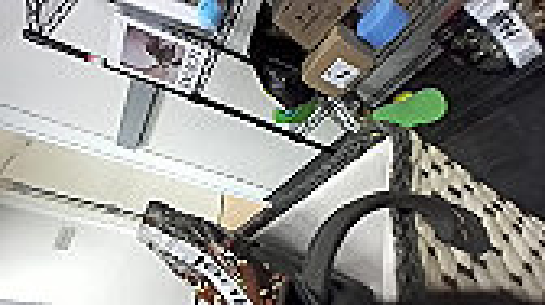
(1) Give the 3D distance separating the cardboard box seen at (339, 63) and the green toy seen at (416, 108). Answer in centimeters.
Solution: Best guess: 36.7 centimeters.
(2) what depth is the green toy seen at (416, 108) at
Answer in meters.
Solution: 0.966 meters or so.
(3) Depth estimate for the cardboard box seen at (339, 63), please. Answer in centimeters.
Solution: I'd say 79.8 centimeters.
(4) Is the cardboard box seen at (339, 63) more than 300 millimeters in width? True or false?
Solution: False.
